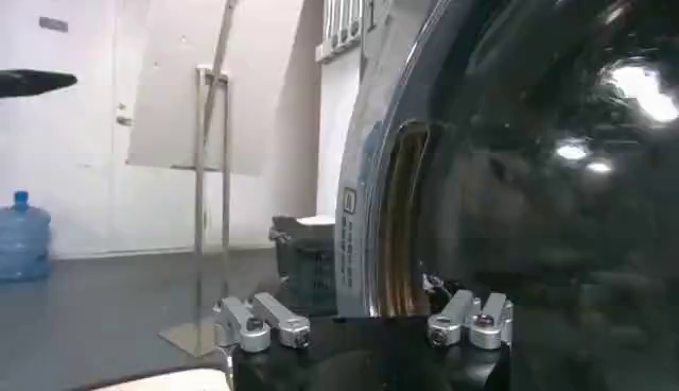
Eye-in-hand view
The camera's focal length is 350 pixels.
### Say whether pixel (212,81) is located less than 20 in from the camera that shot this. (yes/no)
no

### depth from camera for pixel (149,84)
119.2 cm

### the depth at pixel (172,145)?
132.1 cm

